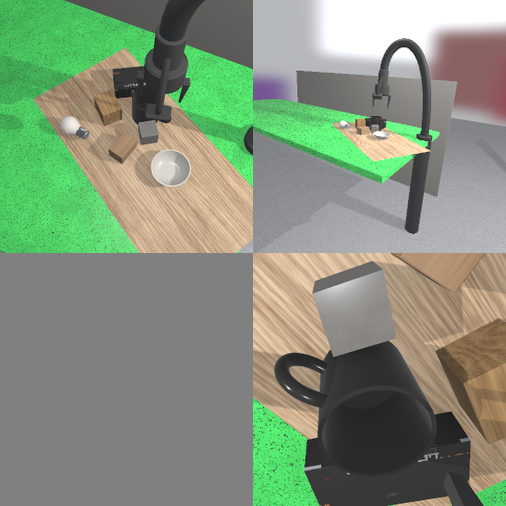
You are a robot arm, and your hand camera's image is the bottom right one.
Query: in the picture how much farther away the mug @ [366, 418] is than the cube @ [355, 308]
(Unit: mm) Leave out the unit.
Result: 73
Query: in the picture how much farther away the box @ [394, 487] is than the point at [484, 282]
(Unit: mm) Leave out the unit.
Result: 34
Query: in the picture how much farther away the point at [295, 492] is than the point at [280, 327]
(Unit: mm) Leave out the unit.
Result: 96
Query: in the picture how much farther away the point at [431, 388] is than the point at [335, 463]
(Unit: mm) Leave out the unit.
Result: 84
